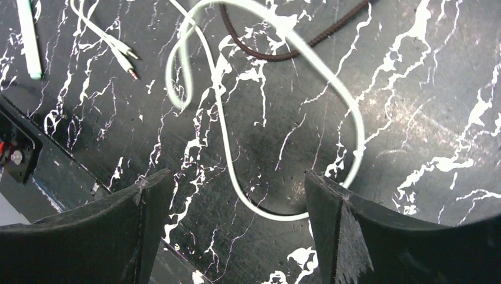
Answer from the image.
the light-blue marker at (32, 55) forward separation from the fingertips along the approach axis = 23 centimetres
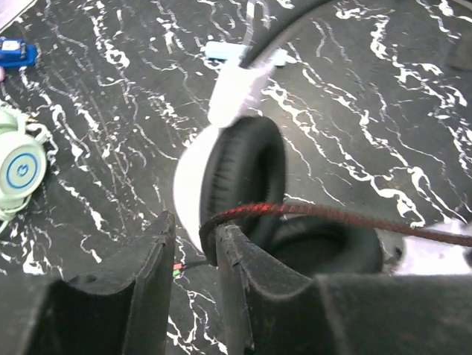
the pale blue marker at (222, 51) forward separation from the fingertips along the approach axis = 36 centimetres
